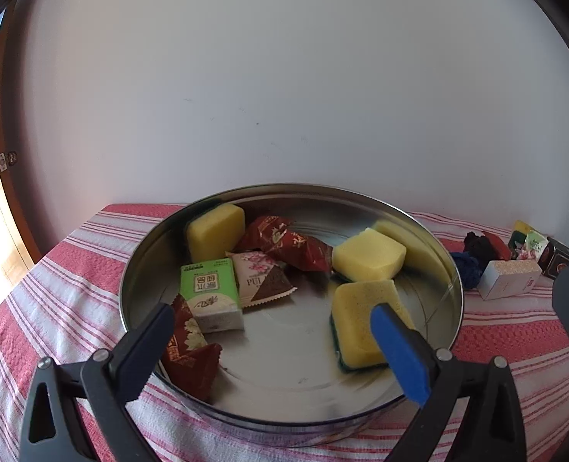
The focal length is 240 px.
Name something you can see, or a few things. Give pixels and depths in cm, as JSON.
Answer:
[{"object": "round metal tin", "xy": [422, 232], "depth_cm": 20.2}, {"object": "green tissue pack", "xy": [210, 294], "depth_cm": 17.5}]

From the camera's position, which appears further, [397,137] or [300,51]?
[397,137]

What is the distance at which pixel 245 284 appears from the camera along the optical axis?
0.666ft

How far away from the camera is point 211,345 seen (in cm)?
12.8

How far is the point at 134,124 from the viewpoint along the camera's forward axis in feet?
1.109

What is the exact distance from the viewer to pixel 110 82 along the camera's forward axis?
0.291 meters

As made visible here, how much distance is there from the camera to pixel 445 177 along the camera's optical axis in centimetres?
33.0

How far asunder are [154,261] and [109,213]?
313mm

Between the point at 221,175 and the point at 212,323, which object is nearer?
the point at 212,323

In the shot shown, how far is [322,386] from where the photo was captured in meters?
0.137

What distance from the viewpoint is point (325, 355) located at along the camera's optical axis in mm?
161

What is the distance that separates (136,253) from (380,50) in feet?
1.290

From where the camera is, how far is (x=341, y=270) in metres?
0.220

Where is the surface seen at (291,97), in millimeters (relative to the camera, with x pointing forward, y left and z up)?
(303, -12, 195)

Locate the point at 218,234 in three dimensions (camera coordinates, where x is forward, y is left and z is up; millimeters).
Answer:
(231, 66, -4)

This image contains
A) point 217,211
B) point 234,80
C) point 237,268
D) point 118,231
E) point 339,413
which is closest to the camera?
point 339,413

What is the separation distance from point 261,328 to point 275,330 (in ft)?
0.038

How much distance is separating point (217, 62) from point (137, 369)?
0.380 m
